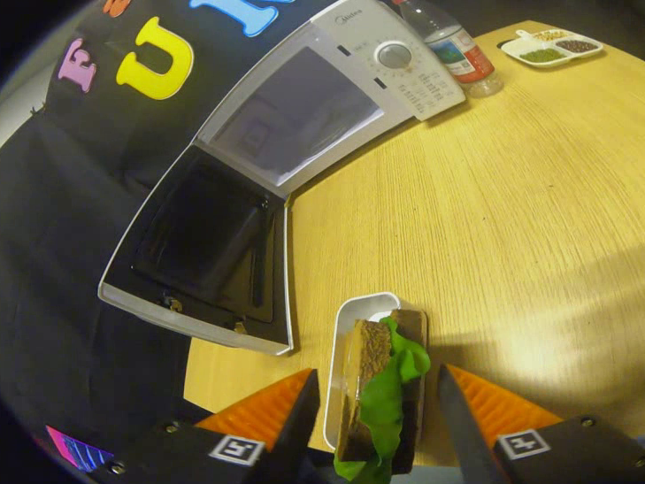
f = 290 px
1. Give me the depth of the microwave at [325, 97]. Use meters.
Roughly 0.366 meters.
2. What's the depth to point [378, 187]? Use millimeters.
Roughly 371 millimeters.
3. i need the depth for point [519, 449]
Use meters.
Roughly 0.047 meters.
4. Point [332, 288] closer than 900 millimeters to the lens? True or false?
True.
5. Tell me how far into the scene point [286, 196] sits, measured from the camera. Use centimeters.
Roughly 54.3 centimeters.
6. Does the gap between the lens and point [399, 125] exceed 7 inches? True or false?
True.
